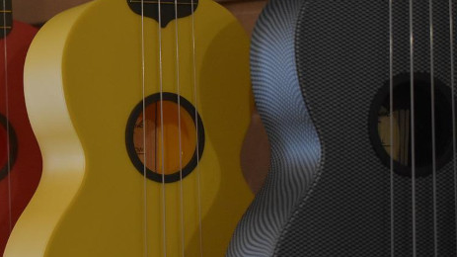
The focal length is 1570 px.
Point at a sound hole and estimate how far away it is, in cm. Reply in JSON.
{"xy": [403, 130], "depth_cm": 84.0}
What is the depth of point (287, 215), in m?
0.809
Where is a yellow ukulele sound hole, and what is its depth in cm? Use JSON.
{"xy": [165, 137], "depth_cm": 94.2}
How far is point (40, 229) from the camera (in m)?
0.900
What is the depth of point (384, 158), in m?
0.820
